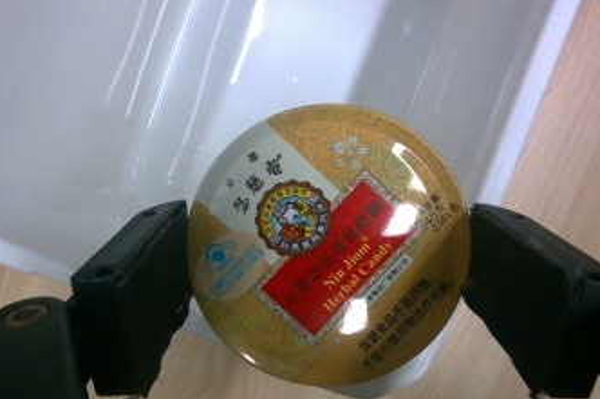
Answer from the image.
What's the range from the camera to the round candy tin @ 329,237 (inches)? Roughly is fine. About 3 inches.
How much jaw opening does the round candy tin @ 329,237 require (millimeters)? About 66 millimeters.
